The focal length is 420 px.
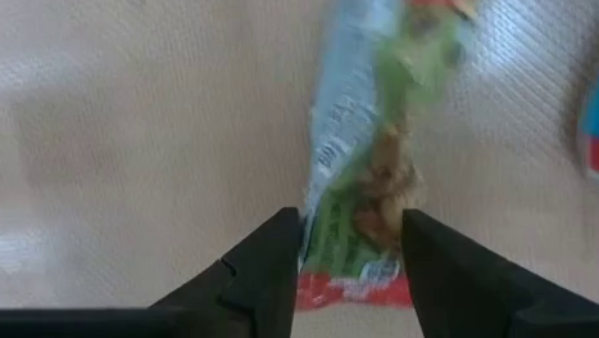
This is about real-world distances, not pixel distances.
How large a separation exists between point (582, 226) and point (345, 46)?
0.086 metres

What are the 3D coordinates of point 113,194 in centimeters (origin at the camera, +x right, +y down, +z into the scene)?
(-6.3, 0.9, 14.4)

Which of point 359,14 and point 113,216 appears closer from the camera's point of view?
point 359,14

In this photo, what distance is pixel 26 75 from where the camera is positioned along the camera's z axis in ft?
0.466

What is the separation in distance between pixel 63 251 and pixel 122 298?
0.089ft

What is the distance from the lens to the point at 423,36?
103mm

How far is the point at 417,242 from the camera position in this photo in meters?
0.092

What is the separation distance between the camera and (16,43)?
0.141 m

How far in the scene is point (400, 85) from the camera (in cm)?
10.2

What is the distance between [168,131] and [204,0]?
4.3 cm

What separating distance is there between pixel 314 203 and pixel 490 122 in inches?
2.22

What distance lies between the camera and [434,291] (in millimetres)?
85

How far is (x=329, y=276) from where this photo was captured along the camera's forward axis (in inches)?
4.44

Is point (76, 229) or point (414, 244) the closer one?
point (414, 244)

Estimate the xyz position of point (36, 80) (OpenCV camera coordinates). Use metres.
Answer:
(-0.089, -0.030, 0.142)

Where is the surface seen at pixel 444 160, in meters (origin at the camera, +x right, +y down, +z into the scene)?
(0.043, -0.003, 0.122)

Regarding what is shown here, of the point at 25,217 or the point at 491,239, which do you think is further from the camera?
the point at 25,217

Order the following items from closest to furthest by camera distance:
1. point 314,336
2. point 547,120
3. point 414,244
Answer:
point 414,244
point 547,120
point 314,336

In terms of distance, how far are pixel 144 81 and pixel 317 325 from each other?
0.097m

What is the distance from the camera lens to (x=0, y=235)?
0.509 feet

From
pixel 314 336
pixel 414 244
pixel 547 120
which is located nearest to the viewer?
pixel 414 244

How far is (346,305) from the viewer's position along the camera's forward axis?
135mm

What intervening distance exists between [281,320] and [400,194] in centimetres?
4.5
